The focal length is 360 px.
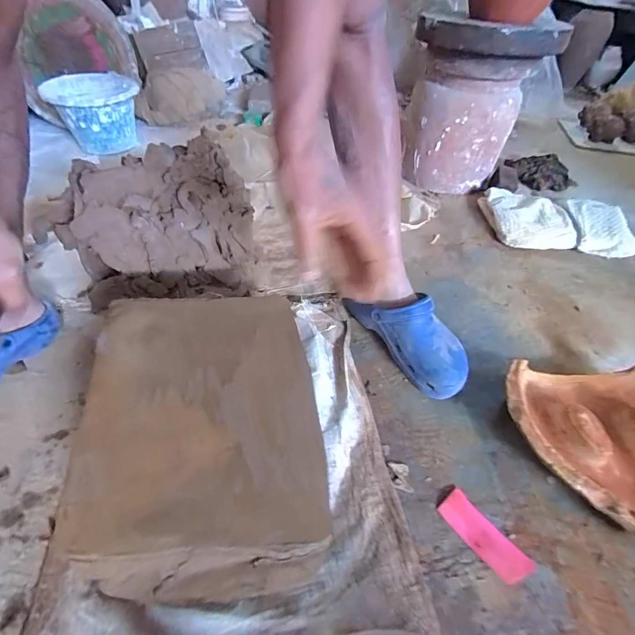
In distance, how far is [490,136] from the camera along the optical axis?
36.96 inches

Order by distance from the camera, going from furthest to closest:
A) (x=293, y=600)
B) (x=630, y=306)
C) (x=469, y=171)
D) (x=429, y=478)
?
(x=469, y=171)
(x=630, y=306)
(x=429, y=478)
(x=293, y=600)

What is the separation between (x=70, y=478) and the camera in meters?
0.335

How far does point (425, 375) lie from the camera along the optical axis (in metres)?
0.561

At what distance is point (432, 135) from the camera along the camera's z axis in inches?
37.56

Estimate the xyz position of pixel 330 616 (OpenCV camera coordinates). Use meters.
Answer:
(0.013, 0.314, 0.368)

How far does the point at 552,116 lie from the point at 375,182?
1.387m

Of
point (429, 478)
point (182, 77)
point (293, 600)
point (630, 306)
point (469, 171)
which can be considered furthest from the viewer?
point (182, 77)

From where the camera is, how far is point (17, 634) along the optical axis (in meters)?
0.350

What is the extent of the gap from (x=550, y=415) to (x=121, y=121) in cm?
124.7

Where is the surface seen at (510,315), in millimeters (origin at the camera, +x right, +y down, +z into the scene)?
(378, -3, 712)

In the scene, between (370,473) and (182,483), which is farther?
(370,473)

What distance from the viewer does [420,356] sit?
566mm

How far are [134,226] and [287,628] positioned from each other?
59.9 cm

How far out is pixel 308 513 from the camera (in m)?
0.341

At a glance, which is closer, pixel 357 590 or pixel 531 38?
pixel 357 590

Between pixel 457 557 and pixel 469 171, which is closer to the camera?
pixel 457 557

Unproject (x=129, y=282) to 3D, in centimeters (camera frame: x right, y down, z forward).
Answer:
(-34.1, -6.3, 63.6)

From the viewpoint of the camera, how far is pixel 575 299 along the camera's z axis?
763mm

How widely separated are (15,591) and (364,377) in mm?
501

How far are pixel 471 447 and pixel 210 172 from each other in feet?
2.056

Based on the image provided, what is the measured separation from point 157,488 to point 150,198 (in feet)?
1.506

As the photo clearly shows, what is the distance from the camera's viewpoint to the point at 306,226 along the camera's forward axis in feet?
1.026
